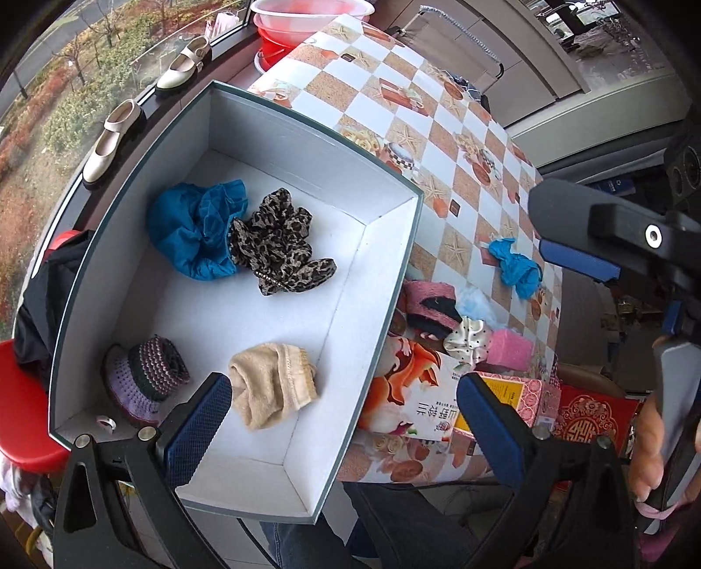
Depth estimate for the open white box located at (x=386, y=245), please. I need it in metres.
0.233 m
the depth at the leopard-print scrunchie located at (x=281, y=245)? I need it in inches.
9.0 in
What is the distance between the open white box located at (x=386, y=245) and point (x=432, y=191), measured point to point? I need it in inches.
7.0 in
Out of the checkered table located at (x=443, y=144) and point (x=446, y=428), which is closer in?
Point (x=446, y=428)
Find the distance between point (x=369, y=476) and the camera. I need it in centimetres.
27.5 cm
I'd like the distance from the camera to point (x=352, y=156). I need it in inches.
7.7 in
